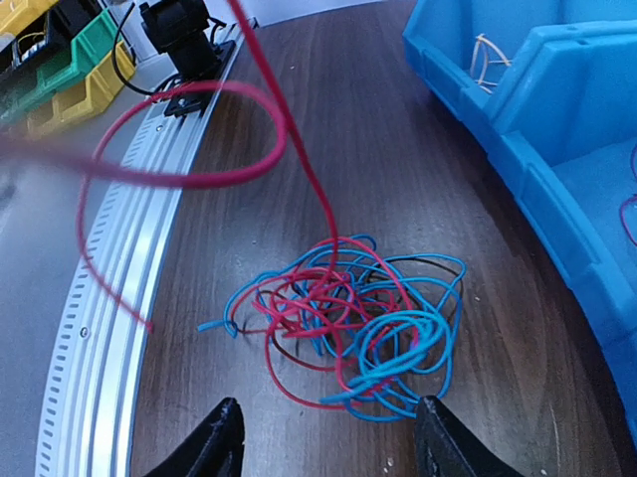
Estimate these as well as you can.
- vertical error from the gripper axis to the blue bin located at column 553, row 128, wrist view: 0.080 m up
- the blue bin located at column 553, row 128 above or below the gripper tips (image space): above
